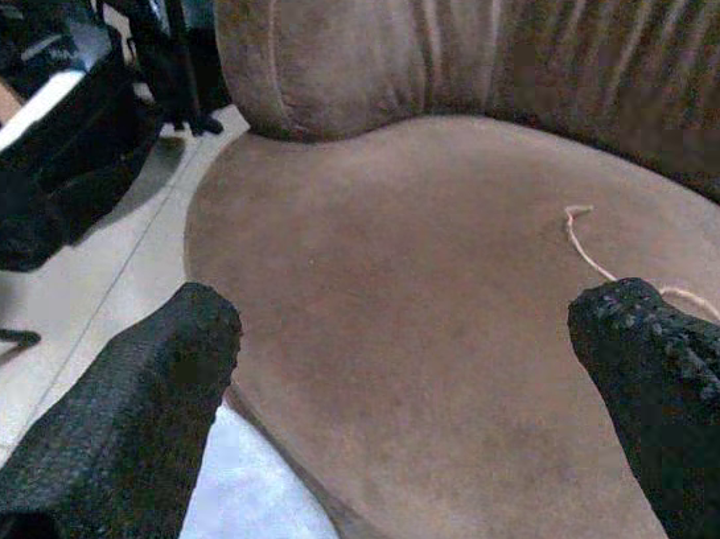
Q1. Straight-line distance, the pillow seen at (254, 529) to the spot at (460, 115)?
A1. Looks like 0.526 metres.

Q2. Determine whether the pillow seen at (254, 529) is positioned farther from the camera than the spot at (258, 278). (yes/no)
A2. No.

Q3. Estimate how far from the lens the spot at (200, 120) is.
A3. It's about 1.177 metres away.

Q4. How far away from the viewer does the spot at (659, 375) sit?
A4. Looks like 0.077 metres.

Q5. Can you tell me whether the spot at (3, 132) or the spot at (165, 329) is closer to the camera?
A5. The spot at (165, 329) sits closer.

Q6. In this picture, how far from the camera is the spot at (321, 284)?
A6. The depth is 0.460 metres.

